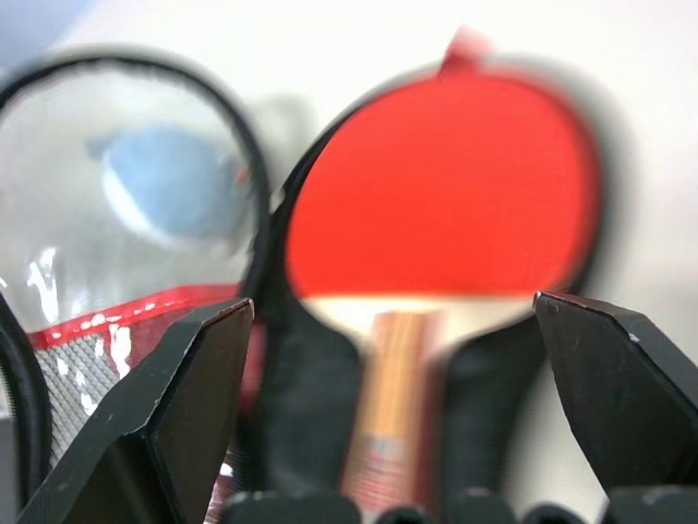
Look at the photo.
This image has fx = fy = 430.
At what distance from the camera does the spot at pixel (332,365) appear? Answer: I'd estimate 20.4 cm.
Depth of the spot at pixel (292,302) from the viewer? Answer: It's about 22.7 cm away.
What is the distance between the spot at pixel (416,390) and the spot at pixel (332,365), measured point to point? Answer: Around 4.3 cm.
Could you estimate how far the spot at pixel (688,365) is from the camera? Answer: Approximately 6.5 cm.
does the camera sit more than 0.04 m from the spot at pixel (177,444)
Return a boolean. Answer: true
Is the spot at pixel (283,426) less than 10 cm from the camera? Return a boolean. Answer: false
